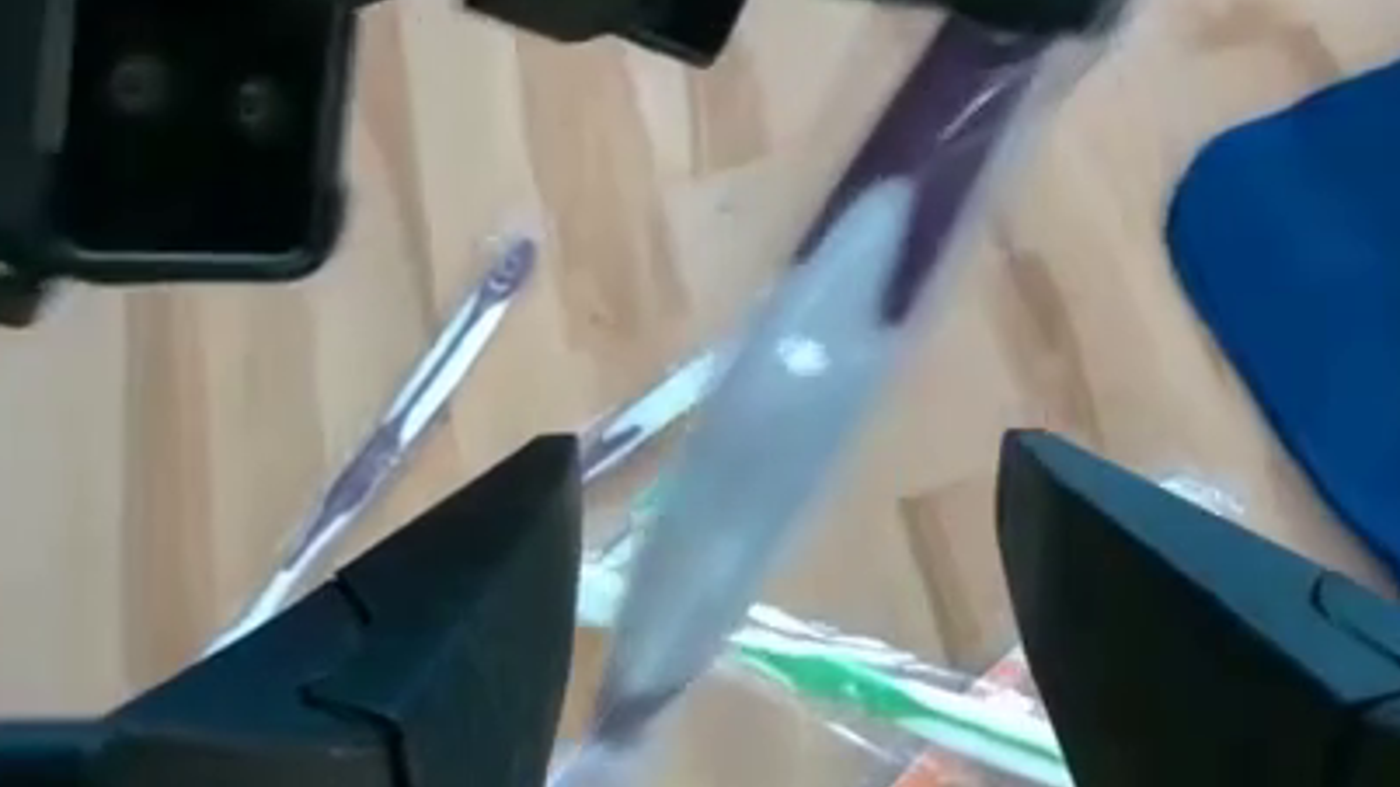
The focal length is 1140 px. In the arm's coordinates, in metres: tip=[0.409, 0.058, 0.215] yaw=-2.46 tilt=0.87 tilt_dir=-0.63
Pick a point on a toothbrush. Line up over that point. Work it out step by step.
Toothbrush: pixel (896, 203)
Going straight down, the gripper lands at: (817, 488)
Offset right in the picture ≈ 0.011 m
Offset up in the picture ≈ 0.020 m
Picture right, in the arm's axes = (cos(yaw), sin(yaw)) = (cos(-2.46), sin(-2.46)) = (-0.777, -0.630)
Picture up, in the arm's axes = (-sin(yaw), cos(yaw)) = (0.630, -0.777)
Move = offset right * picture right + offset up * picture up = 0.011 * (-0.777, -0.630) + 0.020 * (0.630, -0.777) = (0.004, -0.022) m
Goal = tip + move = (0.409, 0.058) + (0.004, -0.022) = (0.413, 0.036) m
Distance to move = sqrt(0.004^2 + (-0.022)^2) = 0.022 m
Already lined up (within 0.02 m)? 0.022 >= 0.02, so no
